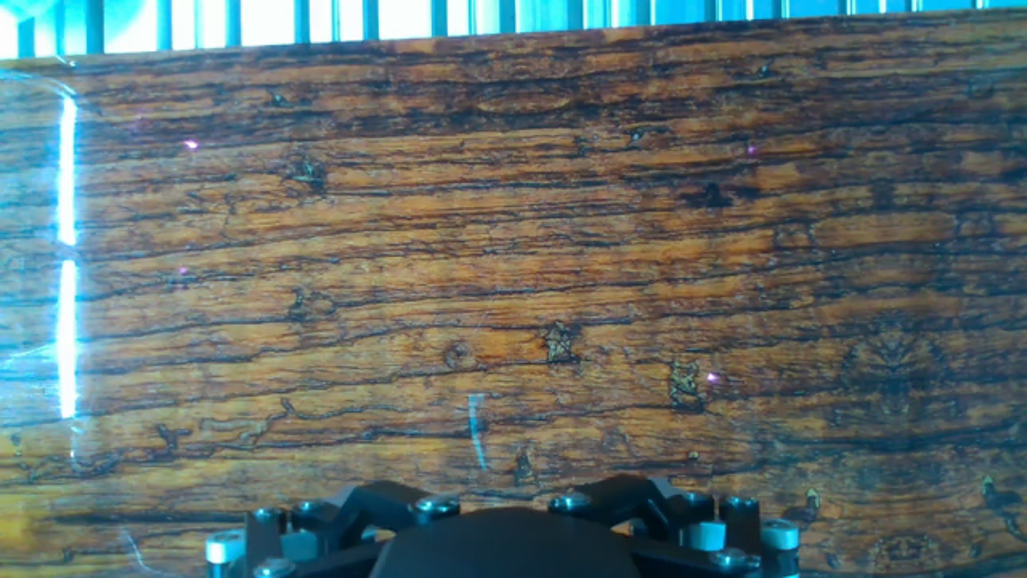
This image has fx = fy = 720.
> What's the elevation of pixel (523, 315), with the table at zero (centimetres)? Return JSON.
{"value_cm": 0.0}
